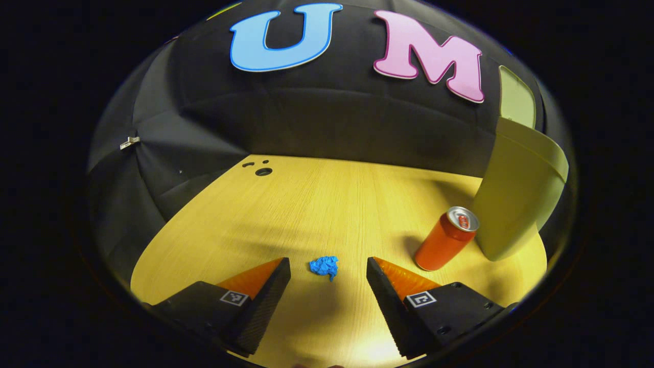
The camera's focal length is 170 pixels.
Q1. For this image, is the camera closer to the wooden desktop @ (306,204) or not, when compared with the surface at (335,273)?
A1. no

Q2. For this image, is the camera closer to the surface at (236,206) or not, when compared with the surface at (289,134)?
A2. yes

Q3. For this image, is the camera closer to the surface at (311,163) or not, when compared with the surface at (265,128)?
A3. no

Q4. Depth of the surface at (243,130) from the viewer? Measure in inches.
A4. 18.8 in

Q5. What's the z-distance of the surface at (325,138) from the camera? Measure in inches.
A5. 19.0 in

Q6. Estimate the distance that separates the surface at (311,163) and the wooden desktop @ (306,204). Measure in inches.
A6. 9.0 in

